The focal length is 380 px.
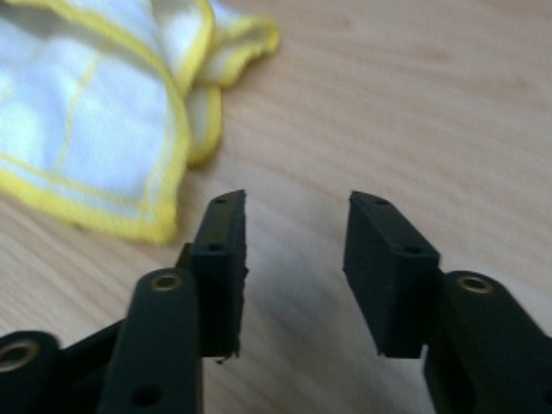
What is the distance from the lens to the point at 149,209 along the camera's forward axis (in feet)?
0.382

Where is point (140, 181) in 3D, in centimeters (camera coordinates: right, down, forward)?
(-4.3, -0.8, 11.7)

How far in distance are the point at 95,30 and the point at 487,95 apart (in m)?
0.158

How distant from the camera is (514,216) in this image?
0.135m

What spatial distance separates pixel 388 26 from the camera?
187 mm

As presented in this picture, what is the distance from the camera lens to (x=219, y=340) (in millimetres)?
78

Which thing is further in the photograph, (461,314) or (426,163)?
(426,163)

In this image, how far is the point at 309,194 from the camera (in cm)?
13.7

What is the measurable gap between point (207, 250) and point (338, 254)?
0.207 ft

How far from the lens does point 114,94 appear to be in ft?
0.409

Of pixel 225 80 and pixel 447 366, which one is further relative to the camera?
pixel 225 80

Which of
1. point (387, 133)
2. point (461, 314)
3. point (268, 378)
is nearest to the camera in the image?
point (461, 314)

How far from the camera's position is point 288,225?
5.16 inches

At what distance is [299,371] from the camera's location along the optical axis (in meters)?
0.108

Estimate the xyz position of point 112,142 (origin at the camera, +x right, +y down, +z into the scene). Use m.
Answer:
(-0.054, -0.021, 0.120)

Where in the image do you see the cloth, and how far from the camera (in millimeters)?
(69, 112), 125 millimeters

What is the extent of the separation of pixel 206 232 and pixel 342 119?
96 millimetres
